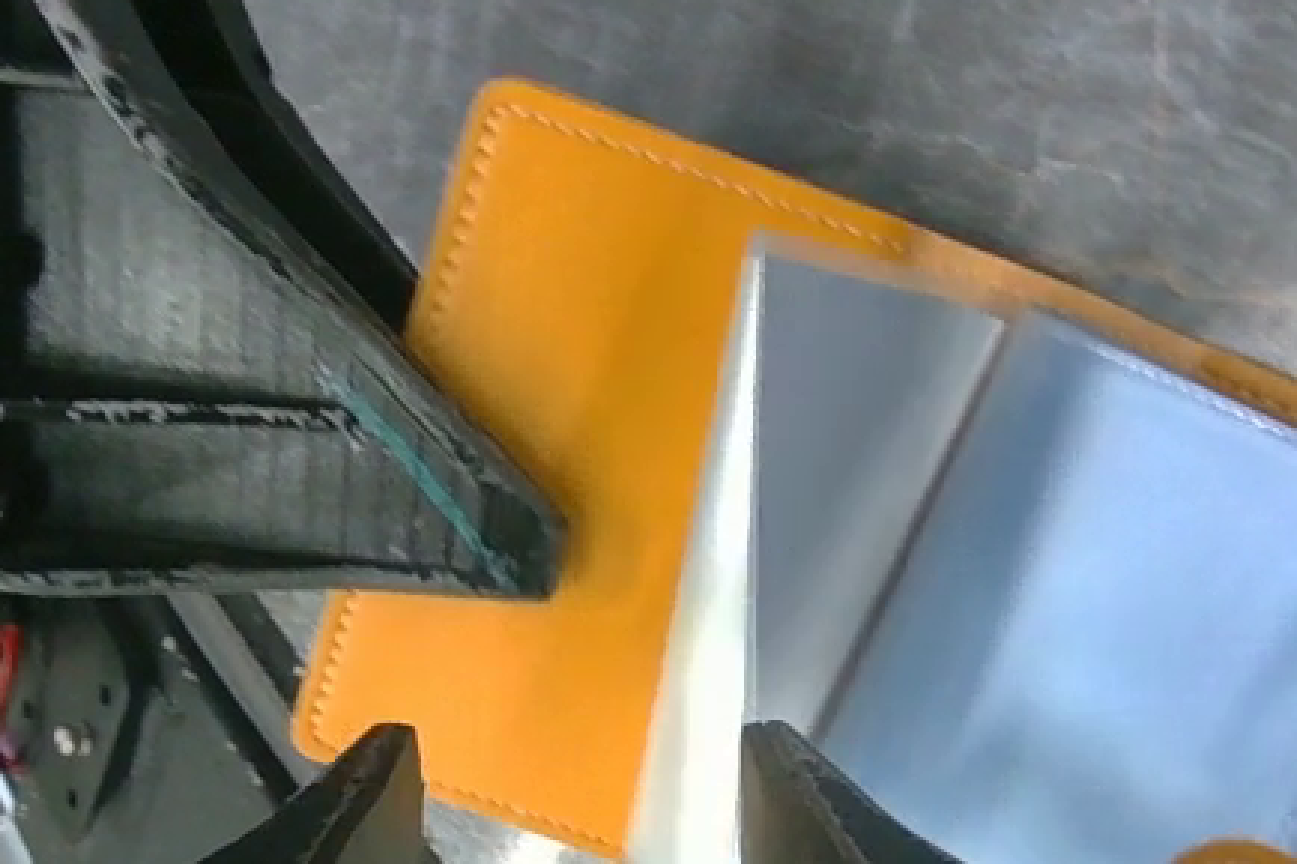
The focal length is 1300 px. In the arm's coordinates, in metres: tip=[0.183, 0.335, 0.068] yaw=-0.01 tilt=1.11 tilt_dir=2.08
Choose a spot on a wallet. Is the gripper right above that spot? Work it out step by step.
Wallet: pixel (1199, 641)
Spot straight below the gripper: (872, 714)
Offset right in the image ~ 0.053 m
Offset up in the image ~ 0.013 m
Image right, in the arm's axes = (cos(yaw), sin(yaw)) = (cos(-0.01), sin(-0.01)) = (1.000, -0.010)
Image up, in the arm's axes = (-sin(yaw), cos(yaw)) = (0.010, 1.000)
Move = offset right * image right + offset up * image up = 0.053 * (1.000, -0.010) + 0.013 * (0.010, 1.000) = (0.053, 0.012) m
Target = tip + move = (0.183, 0.335) + (0.053, 0.012) = (0.236, 0.347) m
Length of the move = sqrt(0.053**2 + 0.012**2) = 0.054 m
Lined up (within 0.02 m)? 0.054 >= 0.02, so no
